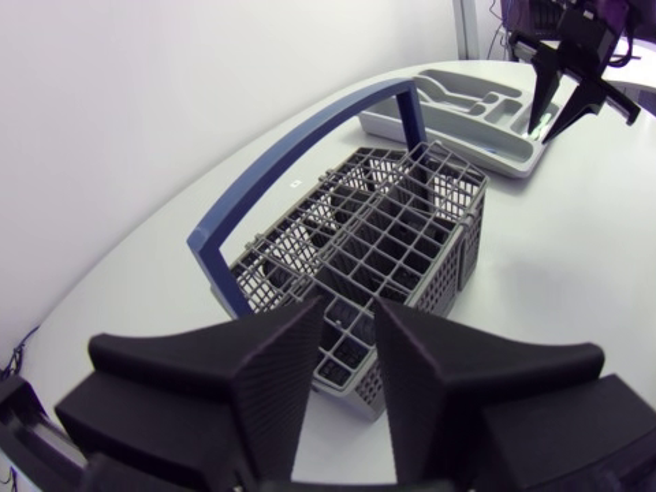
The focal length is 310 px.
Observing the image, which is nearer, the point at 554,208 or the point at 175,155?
the point at 554,208

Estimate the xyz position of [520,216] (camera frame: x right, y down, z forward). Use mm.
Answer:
(249, -35, 347)

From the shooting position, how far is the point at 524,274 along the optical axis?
0.968 ft

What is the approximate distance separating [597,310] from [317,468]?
0.322m

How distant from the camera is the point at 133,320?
1.367ft

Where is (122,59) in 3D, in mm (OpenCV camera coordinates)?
(-423, -355, 432)

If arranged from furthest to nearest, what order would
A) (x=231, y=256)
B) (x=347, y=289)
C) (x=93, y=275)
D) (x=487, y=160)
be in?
(x=93, y=275) > (x=231, y=256) > (x=487, y=160) > (x=347, y=289)

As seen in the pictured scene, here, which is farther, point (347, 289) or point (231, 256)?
point (231, 256)

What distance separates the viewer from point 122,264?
0.528 m

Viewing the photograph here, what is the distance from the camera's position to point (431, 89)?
0.602 metres

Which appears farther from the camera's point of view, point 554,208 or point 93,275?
point 93,275

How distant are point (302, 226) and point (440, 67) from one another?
814mm

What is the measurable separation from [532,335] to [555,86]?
0.259m

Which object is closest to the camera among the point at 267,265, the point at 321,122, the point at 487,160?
the point at 321,122

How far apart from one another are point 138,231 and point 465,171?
64.0 cm

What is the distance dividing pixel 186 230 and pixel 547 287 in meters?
0.567

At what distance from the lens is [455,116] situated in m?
0.472

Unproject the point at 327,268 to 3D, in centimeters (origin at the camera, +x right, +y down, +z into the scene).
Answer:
(-0.1, 1.6, 21.8)

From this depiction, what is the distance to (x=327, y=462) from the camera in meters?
0.230

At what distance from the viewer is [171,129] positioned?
583 millimetres

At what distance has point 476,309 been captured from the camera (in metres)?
0.289

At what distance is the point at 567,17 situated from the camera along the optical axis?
0.168 m

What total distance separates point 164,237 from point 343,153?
0.380 metres
